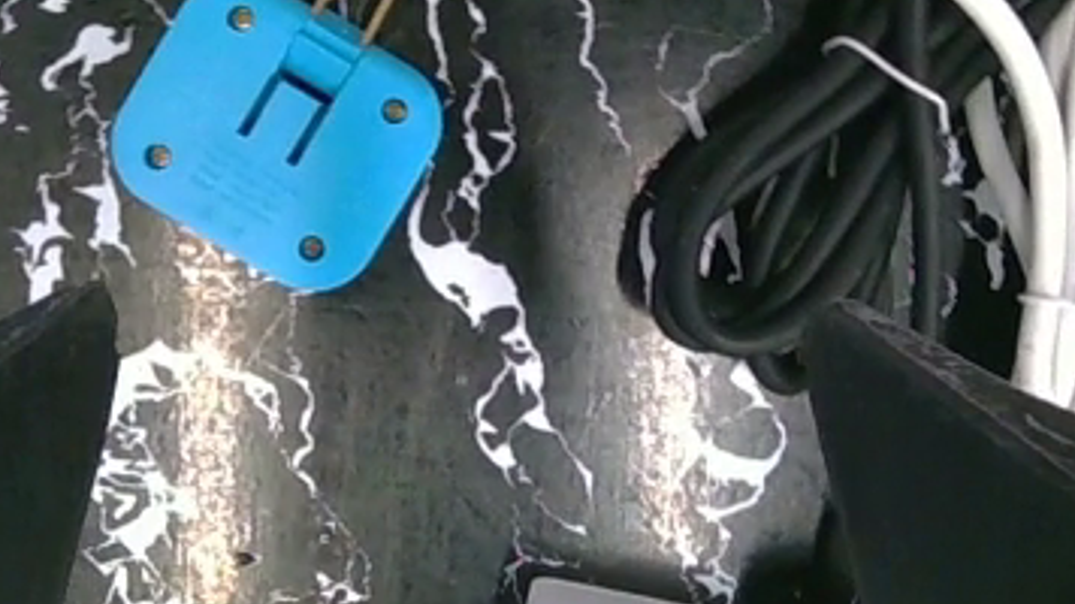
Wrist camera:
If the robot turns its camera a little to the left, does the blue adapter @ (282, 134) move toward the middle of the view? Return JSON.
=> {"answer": "yes"}
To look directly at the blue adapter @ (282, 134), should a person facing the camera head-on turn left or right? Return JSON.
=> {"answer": "right"}
